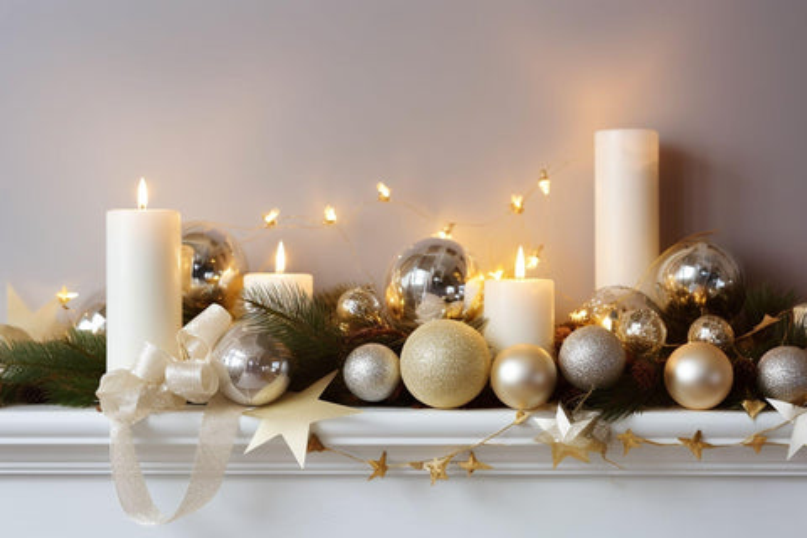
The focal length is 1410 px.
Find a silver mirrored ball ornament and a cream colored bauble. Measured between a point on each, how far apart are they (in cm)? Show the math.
Silver mirrored ball ornament: pixel (251, 365), depth ≈ 126.0 cm
Cream colored bauble: pixel (444, 363), depth ≈ 124.9 cm
Offset in the image plane ≈ 17.2 cm
Depth offset = 126.0 − 124.9 = 1.1 cm
Distance = √(offset in the image plane² + depth offset²) = √(17.2² + 1.1²) = 17.2 cm
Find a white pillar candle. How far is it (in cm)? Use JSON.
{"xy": [142, 281], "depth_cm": 128.5}
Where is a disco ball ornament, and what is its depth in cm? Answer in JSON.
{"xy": [210, 266], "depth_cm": 142.4}
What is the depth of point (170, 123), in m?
1.52
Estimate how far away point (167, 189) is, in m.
1.52
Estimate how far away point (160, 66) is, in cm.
152.0
